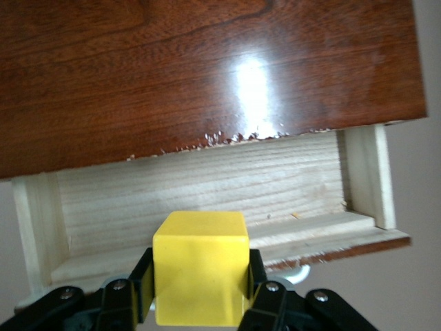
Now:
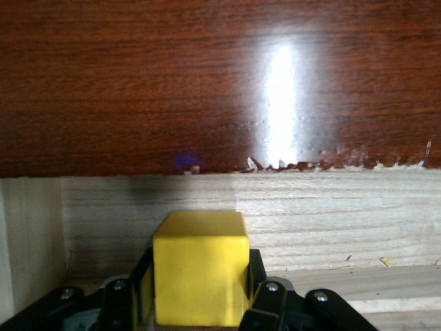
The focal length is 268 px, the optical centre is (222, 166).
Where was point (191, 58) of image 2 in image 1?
[122, 99]
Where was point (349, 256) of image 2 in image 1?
[269, 215]
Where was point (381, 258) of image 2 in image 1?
[292, 214]
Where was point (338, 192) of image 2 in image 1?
[252, 171]
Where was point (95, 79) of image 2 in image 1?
[75, 116]
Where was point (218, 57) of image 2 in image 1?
[136, 97]
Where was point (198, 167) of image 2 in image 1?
[133, 153]
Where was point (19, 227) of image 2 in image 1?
[37, 214]
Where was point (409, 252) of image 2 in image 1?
[311, 206]
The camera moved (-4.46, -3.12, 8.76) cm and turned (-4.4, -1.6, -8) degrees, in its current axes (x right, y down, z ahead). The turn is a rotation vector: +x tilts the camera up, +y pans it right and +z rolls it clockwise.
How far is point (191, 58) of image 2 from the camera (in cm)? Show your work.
Same point in image 1: (122, 99)
Lens distortion: small
Corrected for the turn = (122, 99) rotated by (4.4, 1.6, 8) degrees = (140, 64)
Shift in x = 140 - 191 = -51 px
Pixels from centre = 140 - 222 = -82 px
Depth = (focal length * move right - pixels from centre * move ahead) / shift = (268 * (-4.46) - (-82) * 8.76) / (-51) = (-1195.28 - (-718.32)) / (-51) = -476.96 / (-51) = 9.4 cm
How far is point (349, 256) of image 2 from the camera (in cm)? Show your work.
Same point in image 1: (269, 215)
Lens distortion: small
Corrected for the turn = (269, 215) rotated by (4.4, 1.6, 8) degrees = (270, 201)
Shift in x = 270 - 349 = -79 px
Pixels from centre = 270 - 222 = 48 px
Depth = (focal length * move right - pixels from centre * move ahead) / shift = (268 * (-4.46) - 48 * 8.76) / (-79) = (-1195.28 - 420.48) / (-79) = -1615.76 / (-79) = 20.5 cm
